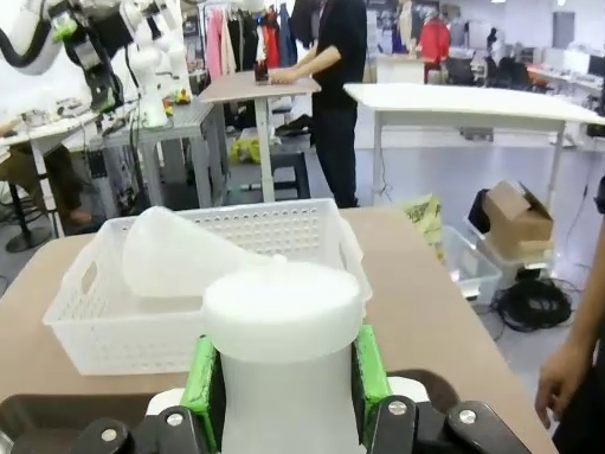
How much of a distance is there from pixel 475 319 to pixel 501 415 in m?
0.13

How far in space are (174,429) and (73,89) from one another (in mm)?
2451

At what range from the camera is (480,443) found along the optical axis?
8.2 cm

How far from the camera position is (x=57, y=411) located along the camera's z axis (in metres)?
0.30

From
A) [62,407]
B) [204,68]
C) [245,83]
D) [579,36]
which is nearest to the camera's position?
[62,407]

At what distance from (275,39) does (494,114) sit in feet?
8.71

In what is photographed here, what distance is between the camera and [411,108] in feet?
4.64

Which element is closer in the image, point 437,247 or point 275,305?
point 275,305

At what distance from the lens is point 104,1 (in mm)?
442

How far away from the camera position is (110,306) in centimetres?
45.6

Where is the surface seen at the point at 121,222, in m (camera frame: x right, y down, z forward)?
(-0.224, -0.008, 0.501)

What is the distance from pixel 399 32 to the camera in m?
4.90

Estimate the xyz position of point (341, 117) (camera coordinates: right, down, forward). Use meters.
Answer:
(0.201, -0.555, 2.137)

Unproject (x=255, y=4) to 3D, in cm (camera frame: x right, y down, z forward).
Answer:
(-22.2, -111.2, 193.5)

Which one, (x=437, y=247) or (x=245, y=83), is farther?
(x=245, y=83)

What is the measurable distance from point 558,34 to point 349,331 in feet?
20.62

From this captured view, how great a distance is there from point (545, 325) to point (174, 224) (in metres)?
1.66

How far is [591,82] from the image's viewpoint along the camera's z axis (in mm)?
4133

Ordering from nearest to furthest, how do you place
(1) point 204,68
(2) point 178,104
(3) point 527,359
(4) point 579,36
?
(3) point 527,359
(2) point 178,104
(1) point 204,68
(4) point 579,36

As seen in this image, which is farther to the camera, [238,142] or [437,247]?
[238,142]

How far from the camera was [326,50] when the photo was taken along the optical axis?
1.98 m

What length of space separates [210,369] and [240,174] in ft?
10.44

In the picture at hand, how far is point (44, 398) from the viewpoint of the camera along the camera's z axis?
0.970 feet
